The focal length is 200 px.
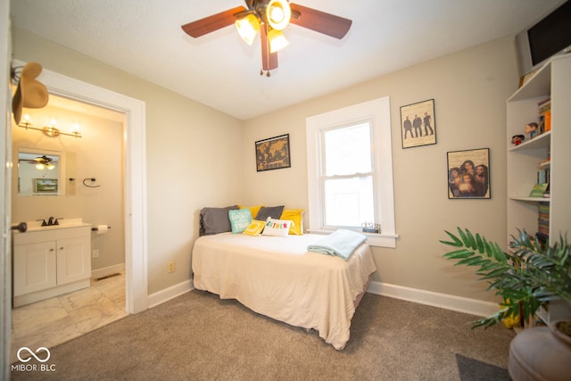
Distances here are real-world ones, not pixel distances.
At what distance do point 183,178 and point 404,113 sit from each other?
276 centimetres

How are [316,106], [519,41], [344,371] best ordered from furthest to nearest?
[316,106] > [519,41] > [344,371]

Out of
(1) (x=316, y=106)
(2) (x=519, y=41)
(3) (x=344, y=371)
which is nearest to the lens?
(3) (x=344, y=371)

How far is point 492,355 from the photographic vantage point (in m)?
1.38

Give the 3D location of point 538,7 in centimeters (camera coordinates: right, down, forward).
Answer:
(189, -137, 147)

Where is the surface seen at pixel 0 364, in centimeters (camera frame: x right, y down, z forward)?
(-127, 78, 88)

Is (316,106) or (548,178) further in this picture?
(316,106)

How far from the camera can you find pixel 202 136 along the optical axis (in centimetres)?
282

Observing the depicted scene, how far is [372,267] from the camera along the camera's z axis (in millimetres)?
2158

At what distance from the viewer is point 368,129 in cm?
243

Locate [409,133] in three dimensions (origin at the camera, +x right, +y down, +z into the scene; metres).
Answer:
(1.35, -0.62, 2.14)

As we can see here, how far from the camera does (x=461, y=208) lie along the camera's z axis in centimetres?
192

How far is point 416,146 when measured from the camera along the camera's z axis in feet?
6.95

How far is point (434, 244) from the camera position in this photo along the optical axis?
79.7 inches

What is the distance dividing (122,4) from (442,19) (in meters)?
2.38

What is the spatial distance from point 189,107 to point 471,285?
3.75m

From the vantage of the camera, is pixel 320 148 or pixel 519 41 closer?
pixel 519 41

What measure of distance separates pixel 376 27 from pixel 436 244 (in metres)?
2.10

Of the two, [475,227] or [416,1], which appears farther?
[475,227]

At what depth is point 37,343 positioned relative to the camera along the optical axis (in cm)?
159

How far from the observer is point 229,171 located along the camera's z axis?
3.22 meters

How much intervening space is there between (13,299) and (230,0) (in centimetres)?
366

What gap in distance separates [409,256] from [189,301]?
251 cm
